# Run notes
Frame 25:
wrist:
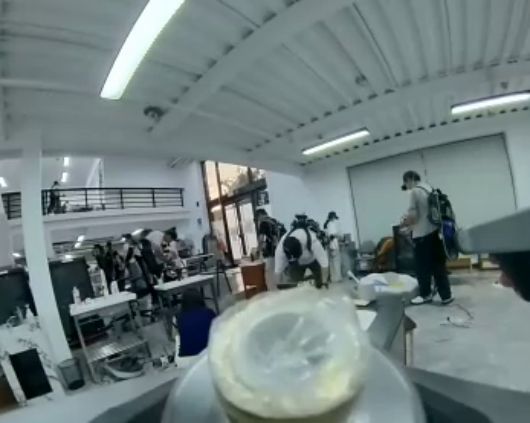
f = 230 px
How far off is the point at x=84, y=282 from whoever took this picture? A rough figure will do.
2.3 m
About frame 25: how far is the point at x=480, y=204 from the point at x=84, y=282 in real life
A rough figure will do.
6.4 m
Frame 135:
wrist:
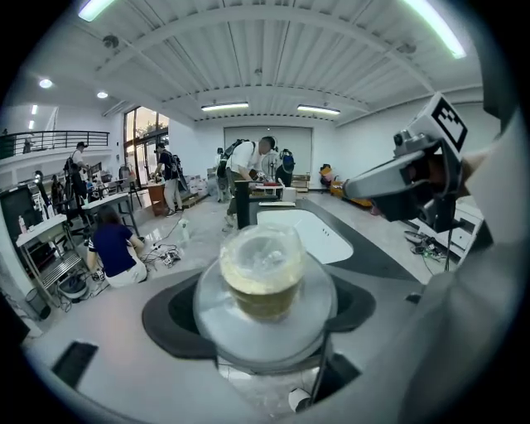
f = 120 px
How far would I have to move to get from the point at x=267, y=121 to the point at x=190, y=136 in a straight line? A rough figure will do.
2.9 m
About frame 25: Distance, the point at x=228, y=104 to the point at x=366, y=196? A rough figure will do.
3.5 m
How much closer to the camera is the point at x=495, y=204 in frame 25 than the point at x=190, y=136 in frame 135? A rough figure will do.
0.7 m
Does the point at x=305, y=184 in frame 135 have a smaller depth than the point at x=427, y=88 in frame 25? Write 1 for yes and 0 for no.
0
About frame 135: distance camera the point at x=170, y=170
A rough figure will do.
2.2 m
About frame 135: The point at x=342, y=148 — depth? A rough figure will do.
4.0 m
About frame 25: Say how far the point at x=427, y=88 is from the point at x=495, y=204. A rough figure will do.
2.8 m
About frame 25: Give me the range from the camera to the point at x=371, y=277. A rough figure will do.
3.2 m
